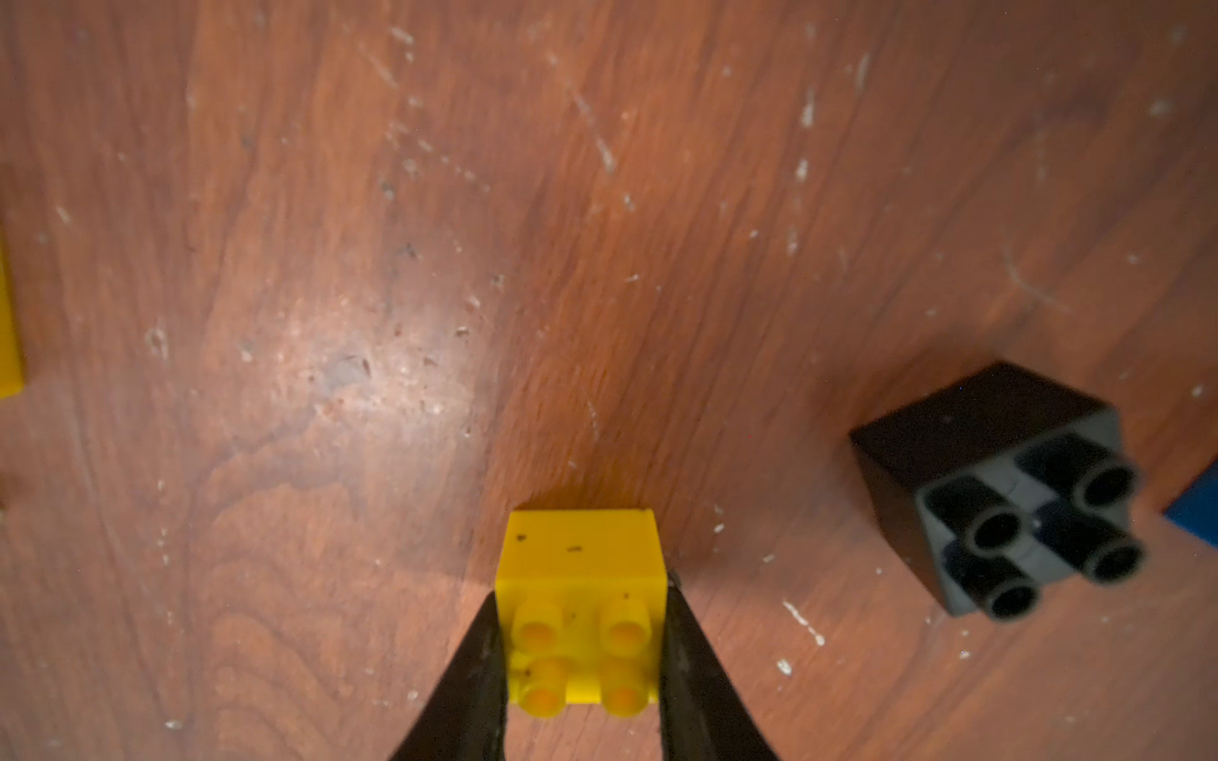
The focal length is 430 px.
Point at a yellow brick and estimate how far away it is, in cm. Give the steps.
Location: (581, 582)
Endpoints: (499, 614), (664, 612)
Size in the image = √((664 − 499)² + (614 − 612)²) = 165 px
Real size ≈ 2.9 cm
Distance = focal length × real size / size in the image = 430 × 2.9 / 165 = 7.6 cm
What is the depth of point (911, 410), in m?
0.084
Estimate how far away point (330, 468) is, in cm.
9.0
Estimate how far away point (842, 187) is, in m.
0.071
